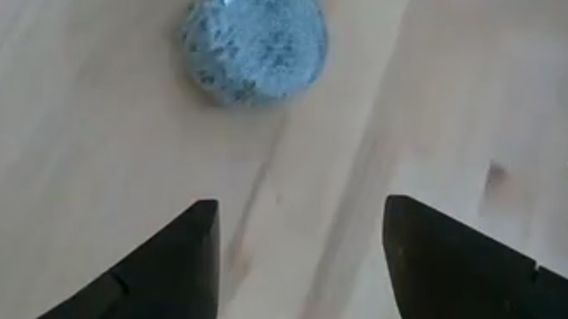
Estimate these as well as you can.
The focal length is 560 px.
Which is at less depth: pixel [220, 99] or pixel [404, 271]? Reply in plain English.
pixel [404, 271]
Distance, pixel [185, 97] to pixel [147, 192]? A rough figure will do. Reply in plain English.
About 48 mm, straight-line.
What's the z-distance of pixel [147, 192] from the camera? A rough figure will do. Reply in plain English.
Its depth is about 241 mm.
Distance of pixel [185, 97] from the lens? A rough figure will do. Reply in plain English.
That's 257 mm.
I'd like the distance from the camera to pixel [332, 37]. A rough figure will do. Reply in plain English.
Depth: 309 mm.
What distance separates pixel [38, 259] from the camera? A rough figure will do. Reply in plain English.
214 mm from the camera.
